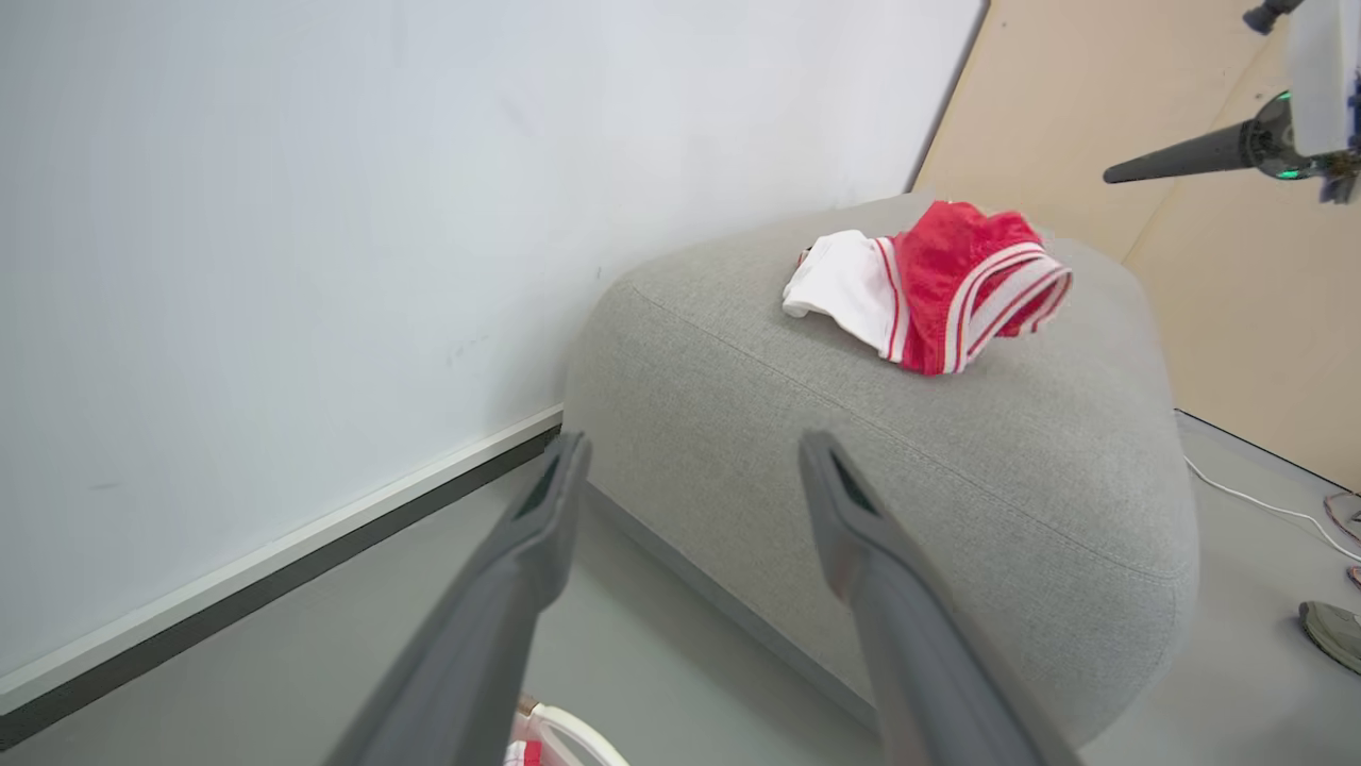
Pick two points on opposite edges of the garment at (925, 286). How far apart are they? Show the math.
Physical size ≈ 12.4 cm
Endpoints: (909, 230), (952, 373)
Size in the image = √((952 − 909)² + (373 − 230)²) = 149 px
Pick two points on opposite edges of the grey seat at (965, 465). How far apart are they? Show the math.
Physical size ≈ 55.7 cm
Endpoints: (565, 412), (1191, 496)
Size in the image = √((1191 − 565)² + (496 − 412)²) = 632 px
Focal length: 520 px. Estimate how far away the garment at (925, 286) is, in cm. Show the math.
Distance = focal length × physical size / size in the image = 520 × 12.4 / 149 = 43.3 cm
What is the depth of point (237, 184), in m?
0.327
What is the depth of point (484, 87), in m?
0.426
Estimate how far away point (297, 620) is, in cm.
49.7
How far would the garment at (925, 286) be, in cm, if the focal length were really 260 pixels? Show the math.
Distance = focal length × physical size / size in the image = 260 × 12.4 / 149 = 21.6 cm
